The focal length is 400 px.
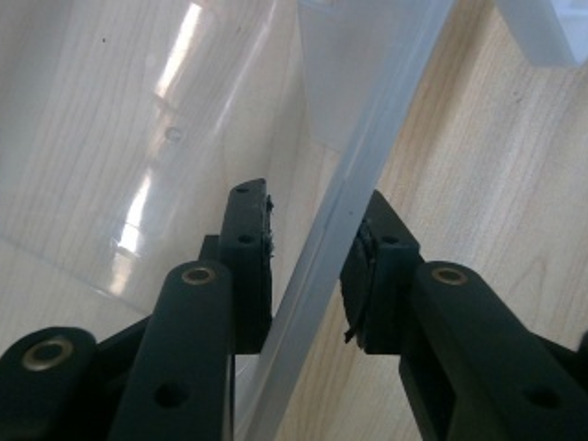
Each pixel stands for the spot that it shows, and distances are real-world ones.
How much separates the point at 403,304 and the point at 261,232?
3.4 centimetres

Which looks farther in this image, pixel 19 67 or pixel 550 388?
pixel 19 67

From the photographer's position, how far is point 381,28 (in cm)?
16.1

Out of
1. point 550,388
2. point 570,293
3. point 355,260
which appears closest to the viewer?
point 550,388

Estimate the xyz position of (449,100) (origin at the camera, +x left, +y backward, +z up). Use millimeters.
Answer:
(-60, -158, 47)

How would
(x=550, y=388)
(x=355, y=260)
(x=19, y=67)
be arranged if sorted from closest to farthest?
1. (x=550, y=388)
2. (x=355, y=260)
3. (x=19, y=67)

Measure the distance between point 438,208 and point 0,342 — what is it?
19.1 cm

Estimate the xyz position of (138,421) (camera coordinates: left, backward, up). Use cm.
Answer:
(1.9, -4.7, -2.4)

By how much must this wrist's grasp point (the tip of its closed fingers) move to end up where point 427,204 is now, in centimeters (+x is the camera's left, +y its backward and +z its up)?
(-4.7, -4.4, 0.8)

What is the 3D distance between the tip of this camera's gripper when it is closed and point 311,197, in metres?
0.05

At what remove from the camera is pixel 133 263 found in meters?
0.16

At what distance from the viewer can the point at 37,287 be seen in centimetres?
16.6

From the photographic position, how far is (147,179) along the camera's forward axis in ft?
0.54

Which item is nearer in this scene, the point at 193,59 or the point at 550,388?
the point at 550,388

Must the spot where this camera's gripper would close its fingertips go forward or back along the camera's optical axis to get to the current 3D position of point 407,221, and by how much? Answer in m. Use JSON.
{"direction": "forward", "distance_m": 0.044}

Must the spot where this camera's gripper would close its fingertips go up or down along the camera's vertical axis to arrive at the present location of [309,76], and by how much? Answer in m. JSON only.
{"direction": "up", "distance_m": 0.061}

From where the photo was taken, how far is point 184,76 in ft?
0.55

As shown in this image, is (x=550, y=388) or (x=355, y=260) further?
(x=355, y=260)

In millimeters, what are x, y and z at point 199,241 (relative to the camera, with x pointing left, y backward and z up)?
(39, -161, -9)

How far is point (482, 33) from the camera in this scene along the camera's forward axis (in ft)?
0.52

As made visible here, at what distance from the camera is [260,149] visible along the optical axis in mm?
162

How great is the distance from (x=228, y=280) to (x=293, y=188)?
8.9cm

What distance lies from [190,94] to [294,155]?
5.2cm

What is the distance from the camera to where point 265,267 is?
84 mm

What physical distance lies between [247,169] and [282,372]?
0.314 ft

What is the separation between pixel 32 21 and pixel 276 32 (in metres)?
0.11

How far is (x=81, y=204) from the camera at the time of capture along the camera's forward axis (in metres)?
0.17
